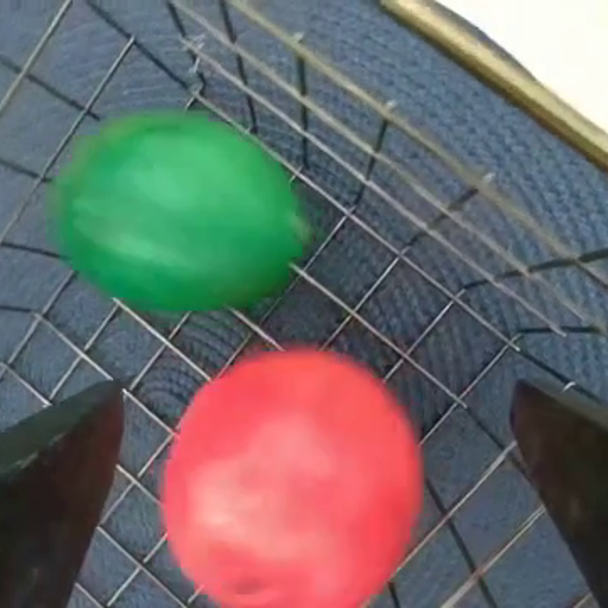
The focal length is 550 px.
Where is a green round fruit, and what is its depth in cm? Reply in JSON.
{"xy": [178, 213], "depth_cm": 14.2}
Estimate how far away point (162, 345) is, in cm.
22.5
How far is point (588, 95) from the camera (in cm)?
18.8
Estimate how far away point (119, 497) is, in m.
0.234
